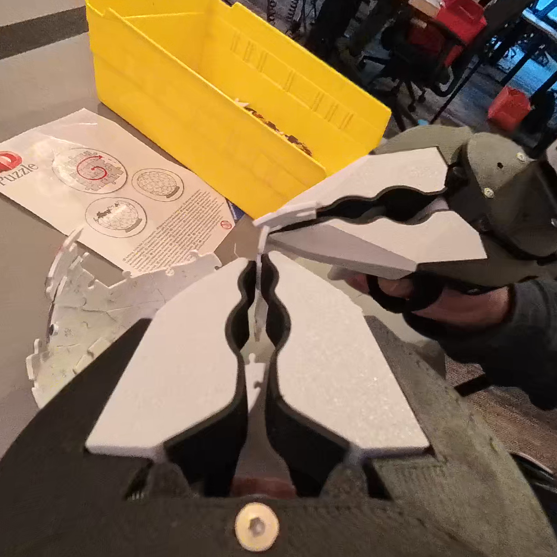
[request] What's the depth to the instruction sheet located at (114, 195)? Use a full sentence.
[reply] The photo places the instruction sheet located at (114, 195) at a depth of 12.5 inches.
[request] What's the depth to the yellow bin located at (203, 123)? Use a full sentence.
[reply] The photo places the yellow bin located at (203, 123) at a depth of 12.9 inches.
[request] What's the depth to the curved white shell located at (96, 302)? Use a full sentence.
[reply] The photo places the curved white shell located at (96, 302) at a depth of 7.9 inches.
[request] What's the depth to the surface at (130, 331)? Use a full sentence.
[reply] The photo places the surface at (130, 331) at a depth of 3.4 inches.
